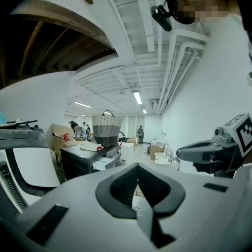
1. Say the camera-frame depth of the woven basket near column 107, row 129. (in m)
About 0.939 meters.
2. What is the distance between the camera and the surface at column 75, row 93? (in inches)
I'd say 122.1 inches.
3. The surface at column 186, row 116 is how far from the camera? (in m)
1.348 meters.
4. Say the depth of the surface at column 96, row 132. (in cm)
Around 94.9 centimeters.
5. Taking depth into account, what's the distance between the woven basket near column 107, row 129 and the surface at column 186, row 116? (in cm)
About 168.3 centimeters.
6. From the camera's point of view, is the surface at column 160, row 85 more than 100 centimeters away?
yes
